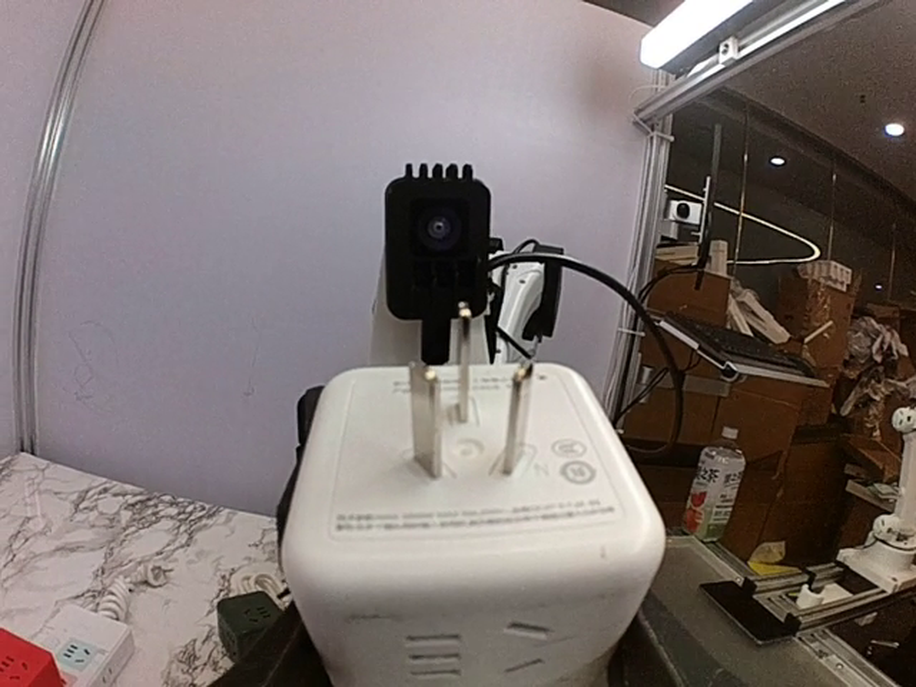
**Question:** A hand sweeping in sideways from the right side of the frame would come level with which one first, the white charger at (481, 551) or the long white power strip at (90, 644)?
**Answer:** the white charger

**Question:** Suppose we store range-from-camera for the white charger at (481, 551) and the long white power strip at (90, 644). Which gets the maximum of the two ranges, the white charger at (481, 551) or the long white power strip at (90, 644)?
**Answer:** the long white power strip

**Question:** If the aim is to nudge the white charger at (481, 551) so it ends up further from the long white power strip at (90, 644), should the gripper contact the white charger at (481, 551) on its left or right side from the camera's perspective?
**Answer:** left

